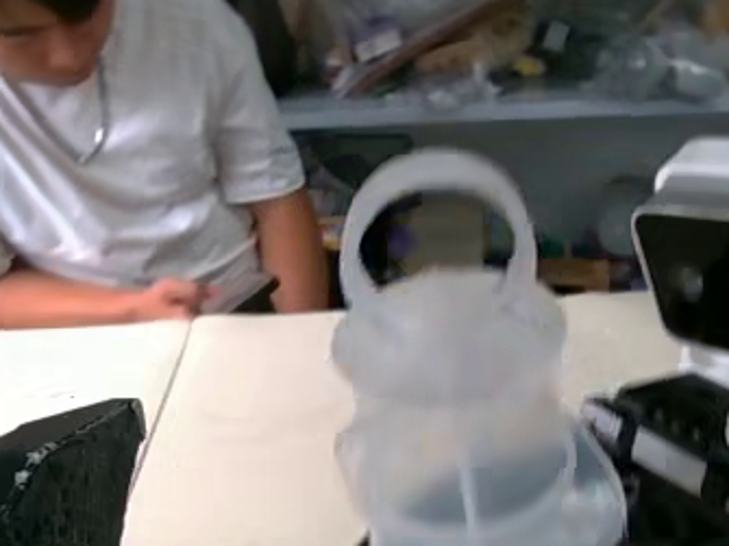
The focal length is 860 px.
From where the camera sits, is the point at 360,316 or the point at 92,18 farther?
the point at 92,18

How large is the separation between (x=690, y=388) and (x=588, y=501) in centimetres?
6.5

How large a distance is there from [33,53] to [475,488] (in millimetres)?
819

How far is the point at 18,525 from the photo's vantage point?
0.068 meters

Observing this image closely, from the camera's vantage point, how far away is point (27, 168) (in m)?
0.936

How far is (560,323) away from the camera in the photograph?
15.2 cm

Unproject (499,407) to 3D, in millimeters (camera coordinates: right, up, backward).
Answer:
(23, -23, -143)

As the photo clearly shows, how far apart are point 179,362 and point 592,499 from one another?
51.5 centimetres

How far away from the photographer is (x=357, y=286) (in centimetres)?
17.8

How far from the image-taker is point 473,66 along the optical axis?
158.0 centimetres

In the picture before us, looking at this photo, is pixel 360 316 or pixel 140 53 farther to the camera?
pixel 140 53

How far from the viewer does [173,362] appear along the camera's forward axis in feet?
2.093

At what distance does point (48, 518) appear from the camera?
0.239ft

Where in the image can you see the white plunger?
(440,227)

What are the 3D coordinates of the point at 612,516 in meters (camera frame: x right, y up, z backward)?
(0.047, -0.046, -0.158)

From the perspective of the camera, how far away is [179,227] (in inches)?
40.95

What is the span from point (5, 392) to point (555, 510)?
548 mm
